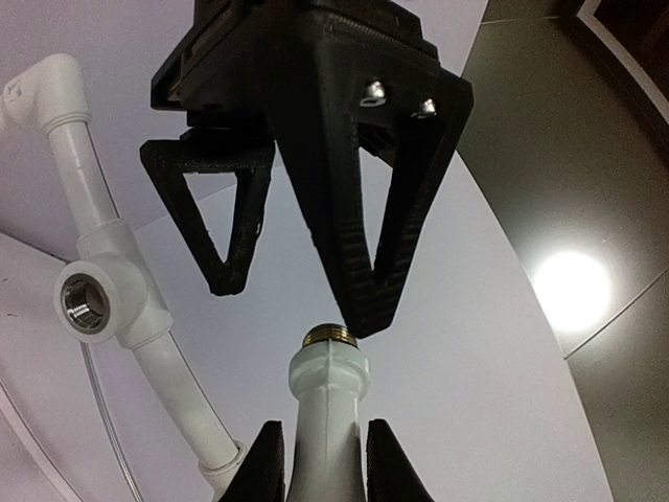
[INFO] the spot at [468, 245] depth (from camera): 0.713 m
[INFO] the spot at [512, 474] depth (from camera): 0.568 m
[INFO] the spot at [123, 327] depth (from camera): 0.150 m
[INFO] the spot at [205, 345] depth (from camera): 0.652 m
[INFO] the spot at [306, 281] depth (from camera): 0.690 m
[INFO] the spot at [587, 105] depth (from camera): 0.914 m
